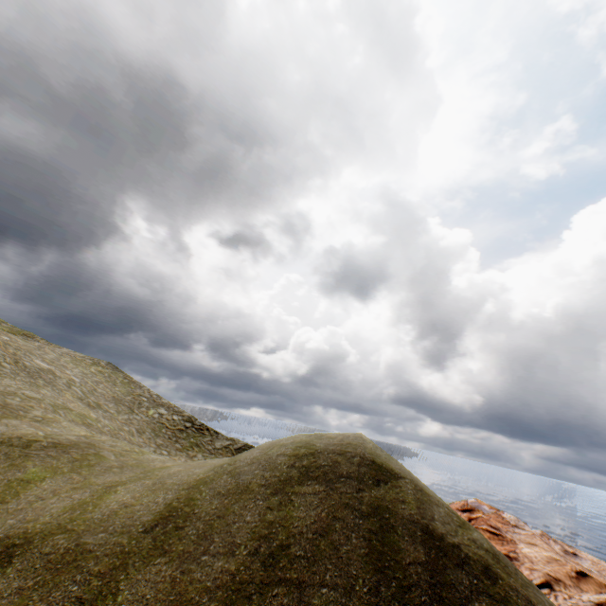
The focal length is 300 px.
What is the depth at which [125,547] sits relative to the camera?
304 inches

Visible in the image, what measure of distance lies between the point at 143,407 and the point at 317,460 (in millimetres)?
29983

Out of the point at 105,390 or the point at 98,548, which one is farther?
the point at 105,390

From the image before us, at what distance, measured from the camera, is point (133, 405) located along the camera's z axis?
33.4 meters

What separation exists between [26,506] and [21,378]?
1656 cm

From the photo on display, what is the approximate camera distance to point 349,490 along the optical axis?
9758 mm

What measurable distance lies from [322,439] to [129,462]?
29.1ft

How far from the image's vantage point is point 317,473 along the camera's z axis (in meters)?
10.5

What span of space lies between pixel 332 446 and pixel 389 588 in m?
5.26

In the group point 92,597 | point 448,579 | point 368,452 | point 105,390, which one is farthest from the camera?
point 105,390

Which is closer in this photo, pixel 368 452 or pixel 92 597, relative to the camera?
pixel 92 597

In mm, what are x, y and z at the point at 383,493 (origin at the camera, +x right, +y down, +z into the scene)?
(2638, 6218, 9875)

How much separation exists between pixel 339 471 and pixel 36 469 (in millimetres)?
11344

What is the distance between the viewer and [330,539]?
810 cm

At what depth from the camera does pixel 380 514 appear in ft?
29.5

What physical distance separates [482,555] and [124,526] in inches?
403

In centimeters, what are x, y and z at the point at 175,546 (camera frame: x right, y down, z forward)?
(-330, 631, 784)

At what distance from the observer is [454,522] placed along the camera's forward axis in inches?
391

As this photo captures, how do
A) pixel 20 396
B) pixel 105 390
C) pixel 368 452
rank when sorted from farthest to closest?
pixel 105 390
pixel 20 396
pixel 368 452

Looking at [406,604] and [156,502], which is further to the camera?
[156,502]

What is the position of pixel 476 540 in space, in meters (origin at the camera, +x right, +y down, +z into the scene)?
(5.47, 7.46, 9.53)

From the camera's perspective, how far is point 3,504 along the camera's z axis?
9438 mm

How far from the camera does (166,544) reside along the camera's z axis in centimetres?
789
